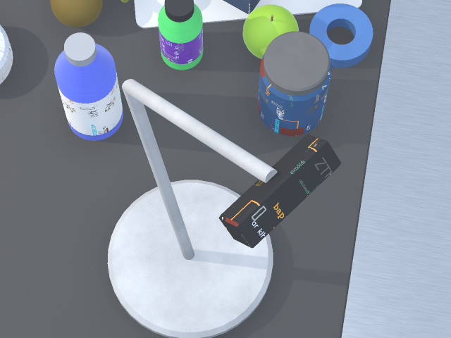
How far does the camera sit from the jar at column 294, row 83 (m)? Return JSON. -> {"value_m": 1.24}
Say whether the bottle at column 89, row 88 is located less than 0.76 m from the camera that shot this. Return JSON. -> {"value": false}
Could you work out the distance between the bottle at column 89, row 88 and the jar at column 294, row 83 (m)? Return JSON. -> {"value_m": 0.20}
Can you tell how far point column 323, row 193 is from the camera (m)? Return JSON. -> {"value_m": 1.33}
